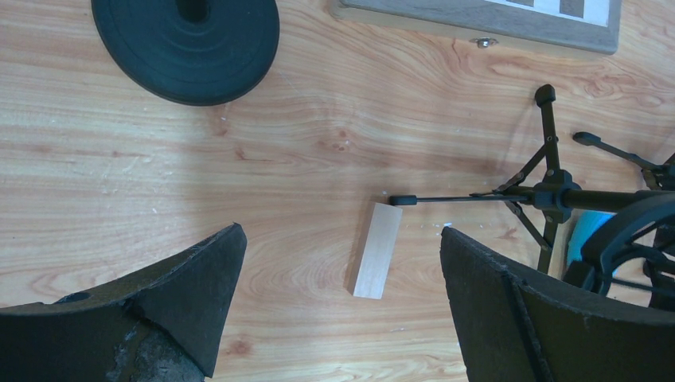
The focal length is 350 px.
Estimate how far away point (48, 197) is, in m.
0.206
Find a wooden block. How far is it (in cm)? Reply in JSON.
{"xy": [380, 230], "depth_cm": 27.1}
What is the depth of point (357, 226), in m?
0.278
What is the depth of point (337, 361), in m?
0.280
